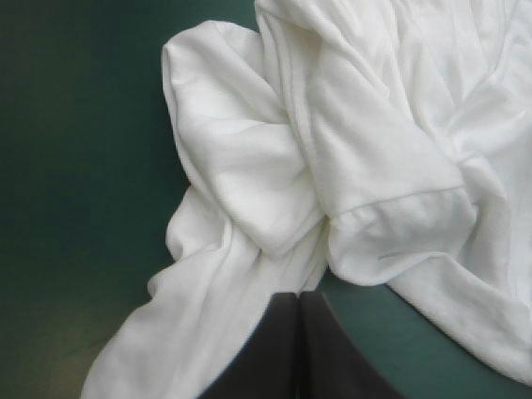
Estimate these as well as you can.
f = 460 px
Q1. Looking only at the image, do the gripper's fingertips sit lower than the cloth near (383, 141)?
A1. Yes.

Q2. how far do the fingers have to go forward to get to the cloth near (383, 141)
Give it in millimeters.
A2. Around 102 millimeters forward.

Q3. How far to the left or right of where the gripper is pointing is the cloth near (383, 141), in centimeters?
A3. 3.8 centimeters right.

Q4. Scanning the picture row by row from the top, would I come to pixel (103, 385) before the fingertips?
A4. No.

